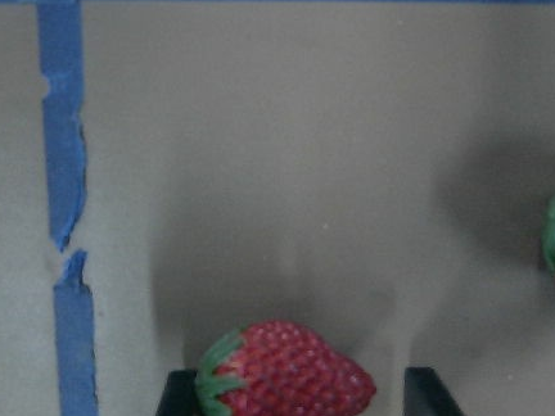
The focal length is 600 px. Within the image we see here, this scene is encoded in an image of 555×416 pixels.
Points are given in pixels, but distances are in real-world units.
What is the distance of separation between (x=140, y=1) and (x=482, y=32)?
0.078 metres

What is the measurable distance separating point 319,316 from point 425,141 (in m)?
0.050

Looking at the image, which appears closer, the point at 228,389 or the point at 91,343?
the point at 228,389

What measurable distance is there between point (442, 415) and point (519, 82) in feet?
0.255

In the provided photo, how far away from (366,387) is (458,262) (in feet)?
0.131

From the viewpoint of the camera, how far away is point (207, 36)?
135 mm

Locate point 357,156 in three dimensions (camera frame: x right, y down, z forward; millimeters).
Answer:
(19, -12, 143)

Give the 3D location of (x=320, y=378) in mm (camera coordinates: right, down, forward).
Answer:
(9, 36, 129)

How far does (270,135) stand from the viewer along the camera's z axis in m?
0.140

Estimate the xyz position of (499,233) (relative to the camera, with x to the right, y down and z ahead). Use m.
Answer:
(0.054, 0.006, 0.149)

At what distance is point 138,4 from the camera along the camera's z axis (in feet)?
0.434

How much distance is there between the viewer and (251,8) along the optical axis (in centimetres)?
13.4

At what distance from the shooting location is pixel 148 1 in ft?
0.434

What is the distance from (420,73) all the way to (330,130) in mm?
24

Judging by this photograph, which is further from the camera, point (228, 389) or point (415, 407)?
point (415, 407)

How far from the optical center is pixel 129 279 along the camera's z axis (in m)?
0.146

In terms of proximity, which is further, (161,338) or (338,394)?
(161,338)

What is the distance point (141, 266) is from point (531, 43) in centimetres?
10.6

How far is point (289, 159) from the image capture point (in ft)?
0.465

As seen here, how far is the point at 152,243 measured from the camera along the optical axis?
144mm

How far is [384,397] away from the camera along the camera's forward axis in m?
0.157
